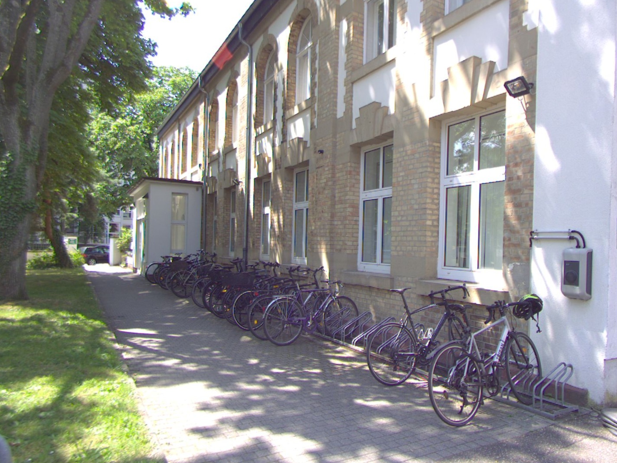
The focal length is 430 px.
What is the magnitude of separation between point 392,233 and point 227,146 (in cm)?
899

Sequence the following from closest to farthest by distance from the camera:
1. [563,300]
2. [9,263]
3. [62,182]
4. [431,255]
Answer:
[563,300] → [431,255] → [9,263] → [62,182]

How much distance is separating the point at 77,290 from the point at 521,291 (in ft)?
34.9

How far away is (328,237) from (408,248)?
7.44 feet

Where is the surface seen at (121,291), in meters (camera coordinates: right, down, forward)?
(-5.41, 1.67, 12.54)

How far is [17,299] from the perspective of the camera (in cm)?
824

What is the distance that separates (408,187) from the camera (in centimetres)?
652

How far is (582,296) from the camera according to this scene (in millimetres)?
4050

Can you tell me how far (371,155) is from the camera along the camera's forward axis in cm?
841

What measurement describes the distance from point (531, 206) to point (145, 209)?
48.5 ft

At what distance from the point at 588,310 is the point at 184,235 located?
1514 centimetres

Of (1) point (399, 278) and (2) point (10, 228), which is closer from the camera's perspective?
(1) point (399, 278)

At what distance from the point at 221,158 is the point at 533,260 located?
478 inches

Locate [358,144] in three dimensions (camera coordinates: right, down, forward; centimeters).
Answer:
(95, -158, 816)

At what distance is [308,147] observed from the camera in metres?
9.39

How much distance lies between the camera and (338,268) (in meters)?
8.23

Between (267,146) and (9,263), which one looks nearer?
(9,263)

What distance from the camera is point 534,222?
14.9 ft

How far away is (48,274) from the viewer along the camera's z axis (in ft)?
52.8

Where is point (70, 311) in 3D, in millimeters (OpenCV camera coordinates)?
(-4249, 1377, 7752)

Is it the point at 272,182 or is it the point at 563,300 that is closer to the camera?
the point at 563,300

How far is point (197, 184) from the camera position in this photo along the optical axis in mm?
17268

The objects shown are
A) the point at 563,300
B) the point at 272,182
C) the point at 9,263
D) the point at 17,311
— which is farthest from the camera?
the point at 272,182
